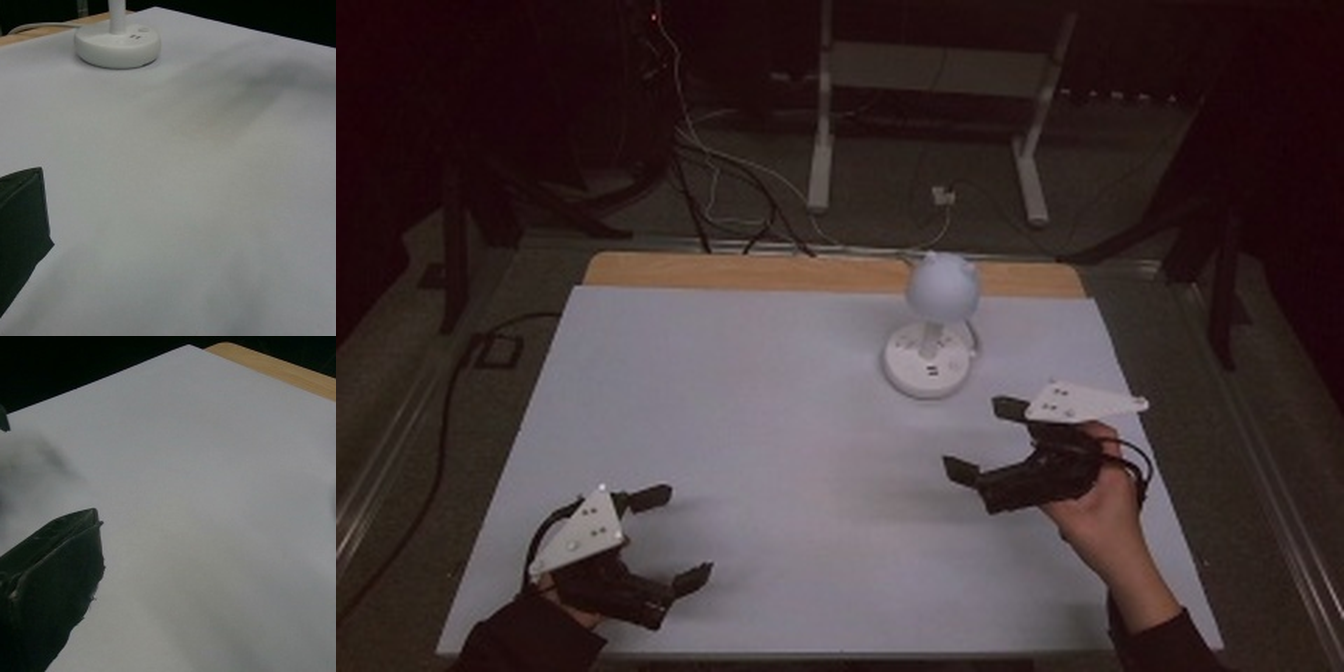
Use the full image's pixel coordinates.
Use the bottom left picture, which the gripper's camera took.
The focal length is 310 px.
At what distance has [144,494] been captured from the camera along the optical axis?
344 millimetres

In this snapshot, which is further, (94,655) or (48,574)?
(94,655)

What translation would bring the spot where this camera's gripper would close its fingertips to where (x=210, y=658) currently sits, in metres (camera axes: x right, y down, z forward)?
(0.003, 0.104, 0.105)

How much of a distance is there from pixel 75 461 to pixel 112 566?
0.583ft

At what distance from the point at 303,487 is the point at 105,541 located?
20.8cm

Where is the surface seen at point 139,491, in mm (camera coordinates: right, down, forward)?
(-30, -13, 348)

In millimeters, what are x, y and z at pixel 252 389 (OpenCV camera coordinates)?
(132, -178, 459)

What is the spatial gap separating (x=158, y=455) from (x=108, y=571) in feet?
0.539

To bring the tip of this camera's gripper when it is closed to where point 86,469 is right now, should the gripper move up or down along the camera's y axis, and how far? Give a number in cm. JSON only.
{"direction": "up", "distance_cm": 4.9}

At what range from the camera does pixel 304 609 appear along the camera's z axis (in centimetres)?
22.1

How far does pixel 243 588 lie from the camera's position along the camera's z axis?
0.244 m

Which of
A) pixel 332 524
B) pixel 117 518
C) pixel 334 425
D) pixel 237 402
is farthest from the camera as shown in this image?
pixel 237 402

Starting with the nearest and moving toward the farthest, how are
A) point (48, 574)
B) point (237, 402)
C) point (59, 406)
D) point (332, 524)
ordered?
point (48, 574)
point (332, 524)
point (237, 402)
point (59, 406)

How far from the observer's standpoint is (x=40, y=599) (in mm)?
66

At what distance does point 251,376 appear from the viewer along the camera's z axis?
0.493m

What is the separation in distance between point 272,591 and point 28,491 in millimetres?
297

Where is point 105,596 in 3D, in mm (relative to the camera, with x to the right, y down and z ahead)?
(-51, 78, 267)

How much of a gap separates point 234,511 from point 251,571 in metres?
0.071

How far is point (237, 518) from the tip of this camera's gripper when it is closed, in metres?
0.190

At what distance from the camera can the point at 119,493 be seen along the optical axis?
35.3 centimetres

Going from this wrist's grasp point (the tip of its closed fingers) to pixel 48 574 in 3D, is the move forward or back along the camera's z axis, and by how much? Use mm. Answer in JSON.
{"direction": "back", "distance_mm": 41}

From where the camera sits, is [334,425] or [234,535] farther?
[334,425]

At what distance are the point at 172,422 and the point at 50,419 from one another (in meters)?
0.194

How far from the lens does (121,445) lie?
0.417 m

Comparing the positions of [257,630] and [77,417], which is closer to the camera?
[257,630]

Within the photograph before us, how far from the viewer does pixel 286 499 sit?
299 millimetres

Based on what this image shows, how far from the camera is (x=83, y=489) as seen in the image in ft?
1.213
